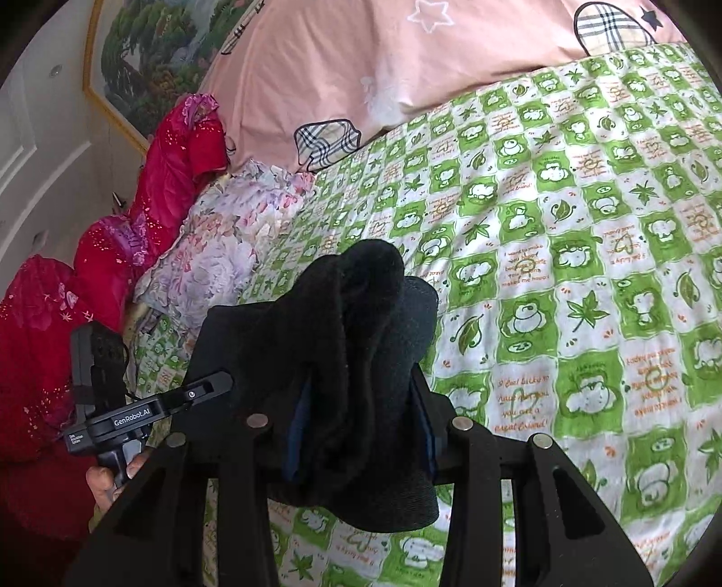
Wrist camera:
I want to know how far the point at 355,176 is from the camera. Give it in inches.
Roughly 16.1 inches from the viewpoint.
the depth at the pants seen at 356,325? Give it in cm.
I'd estimate 10.7 centimeters.
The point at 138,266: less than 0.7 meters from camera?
Yes.
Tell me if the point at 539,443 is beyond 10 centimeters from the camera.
No.
